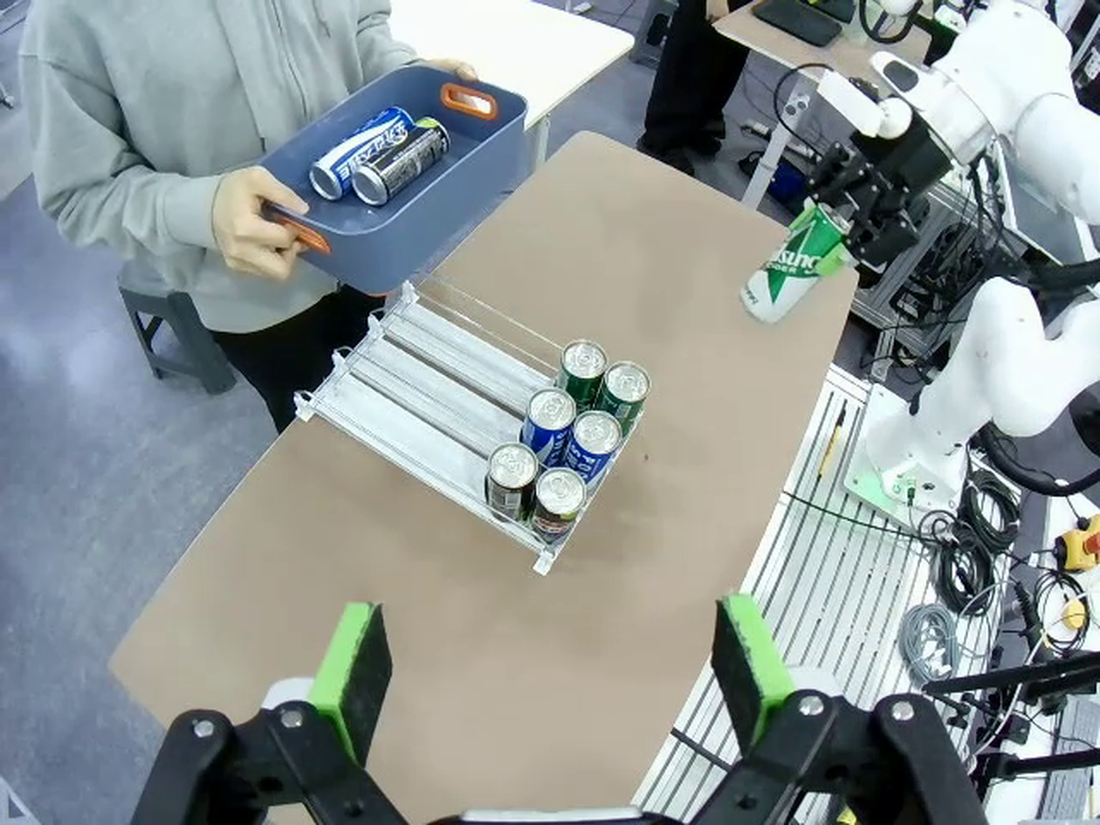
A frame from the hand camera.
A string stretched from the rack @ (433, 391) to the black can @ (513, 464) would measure 0.215 m.
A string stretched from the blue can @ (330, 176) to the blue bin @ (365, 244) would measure 0.138 m.
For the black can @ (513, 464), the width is 0.051 m.
